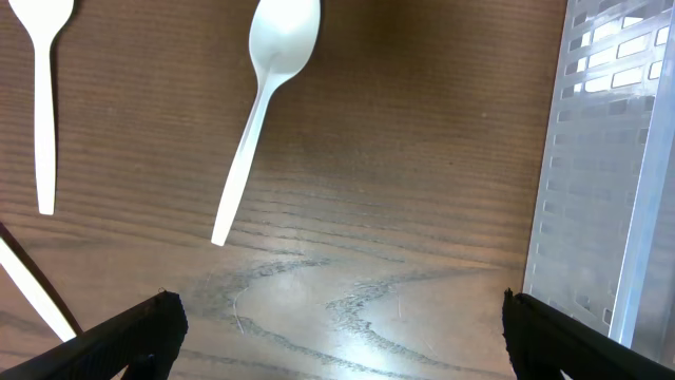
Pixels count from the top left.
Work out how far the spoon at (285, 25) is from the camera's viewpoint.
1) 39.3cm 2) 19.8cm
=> 2)
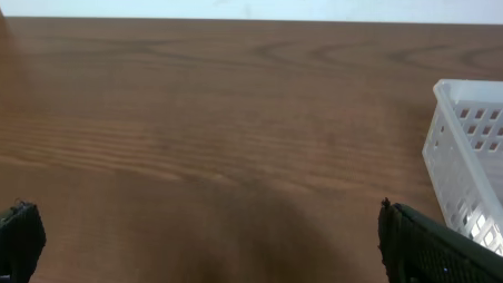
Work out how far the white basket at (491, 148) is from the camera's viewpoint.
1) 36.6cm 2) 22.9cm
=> 1)
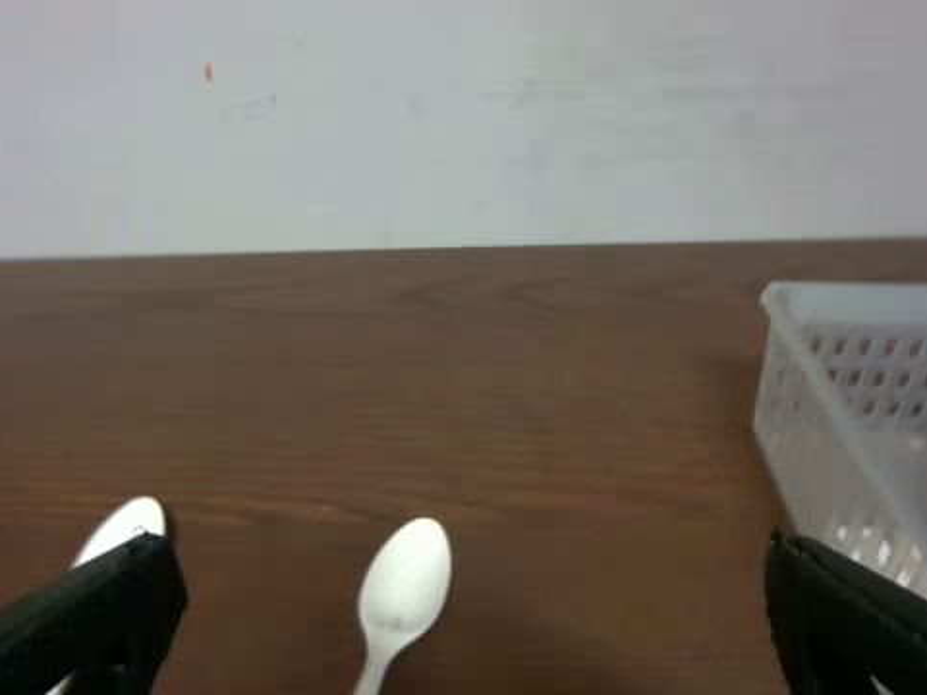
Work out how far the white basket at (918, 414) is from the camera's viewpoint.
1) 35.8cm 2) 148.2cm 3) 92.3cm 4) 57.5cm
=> 1)
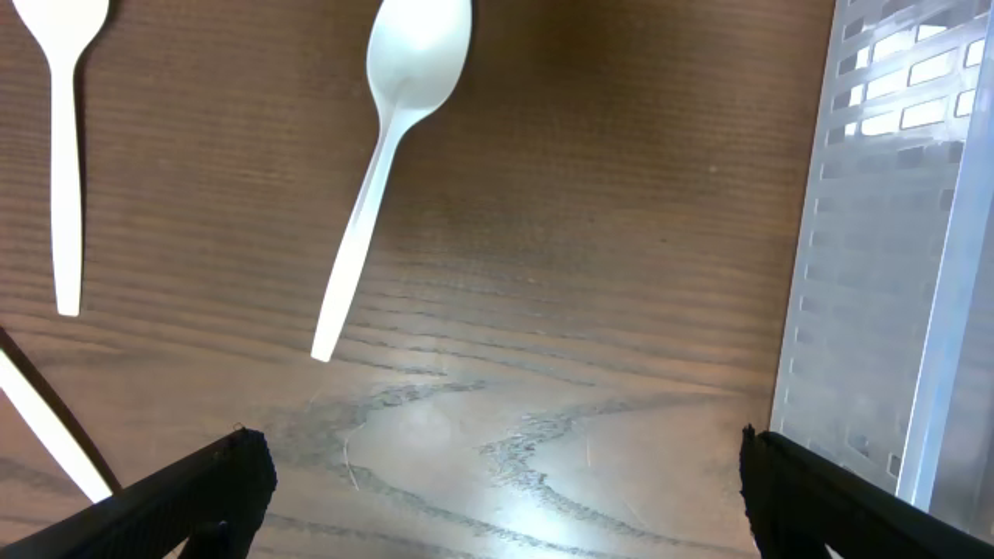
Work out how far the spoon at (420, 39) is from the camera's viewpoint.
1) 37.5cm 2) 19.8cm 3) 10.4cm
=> 2)
